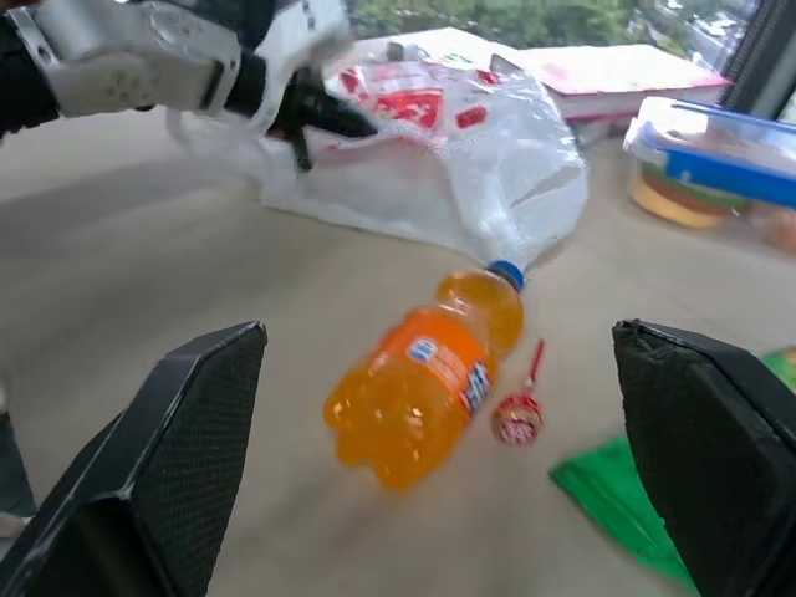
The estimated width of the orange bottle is 0.056 meters.
